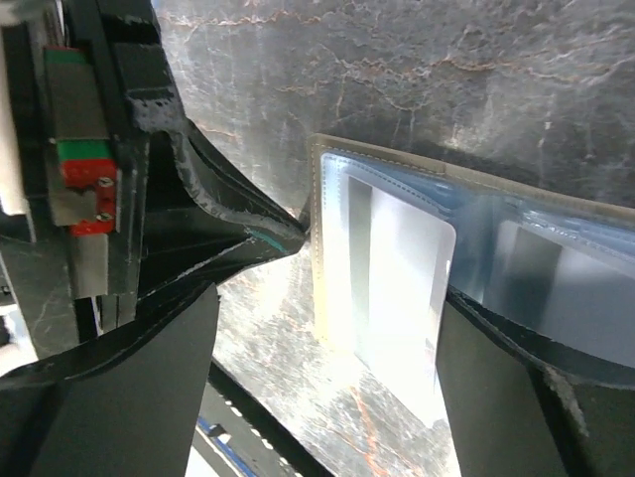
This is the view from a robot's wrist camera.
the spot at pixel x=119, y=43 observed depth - 8.4 cm
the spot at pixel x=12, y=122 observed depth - 6.7 cm
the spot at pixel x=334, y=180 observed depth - 16.5 cm
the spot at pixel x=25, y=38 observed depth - 7.5 cm
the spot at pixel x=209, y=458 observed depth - 38.4 cm
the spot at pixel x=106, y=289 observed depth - 10.1 cm
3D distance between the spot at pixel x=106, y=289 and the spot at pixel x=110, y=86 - 4.8 cm
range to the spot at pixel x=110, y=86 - 7.6 cm
